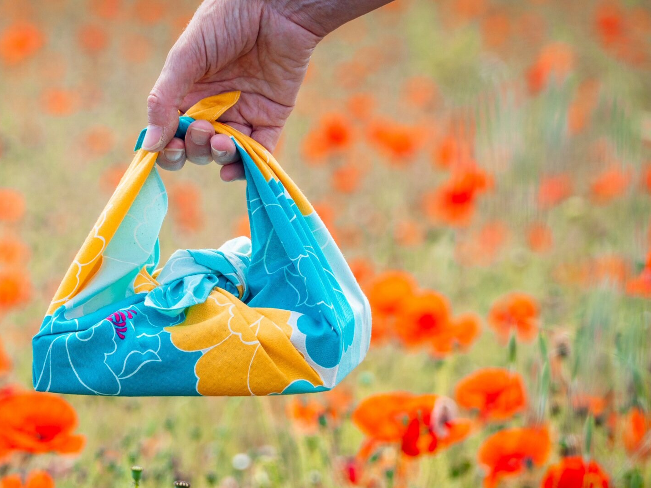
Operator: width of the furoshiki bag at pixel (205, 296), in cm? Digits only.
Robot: 17.8
